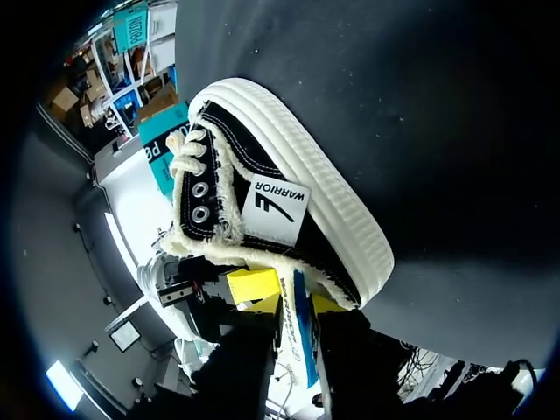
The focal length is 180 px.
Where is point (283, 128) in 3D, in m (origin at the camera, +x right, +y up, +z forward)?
(-0.006, 0.065, 0.115)

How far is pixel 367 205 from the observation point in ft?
0.37

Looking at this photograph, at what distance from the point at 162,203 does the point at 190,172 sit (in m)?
2.85

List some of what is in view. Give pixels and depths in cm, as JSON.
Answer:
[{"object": "shoe", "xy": [289, 206], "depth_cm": 10.9}]

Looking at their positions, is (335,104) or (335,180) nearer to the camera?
(335,104)

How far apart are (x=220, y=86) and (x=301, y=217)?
13.7 centimetres

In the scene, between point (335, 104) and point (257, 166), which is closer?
point (335, 104)

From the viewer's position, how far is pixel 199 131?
4.79 inches

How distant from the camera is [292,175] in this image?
0.11 meters

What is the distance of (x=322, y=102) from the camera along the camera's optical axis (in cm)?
9.1

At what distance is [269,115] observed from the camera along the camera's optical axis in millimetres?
114

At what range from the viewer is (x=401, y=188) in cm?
8.4

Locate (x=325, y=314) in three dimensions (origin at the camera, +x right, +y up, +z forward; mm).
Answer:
(16, -44, 79)

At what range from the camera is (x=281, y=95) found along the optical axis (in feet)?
0.37

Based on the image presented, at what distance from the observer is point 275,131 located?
0.374 feet

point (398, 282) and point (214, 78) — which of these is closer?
point (398, 282)

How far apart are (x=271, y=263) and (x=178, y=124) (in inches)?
17.38
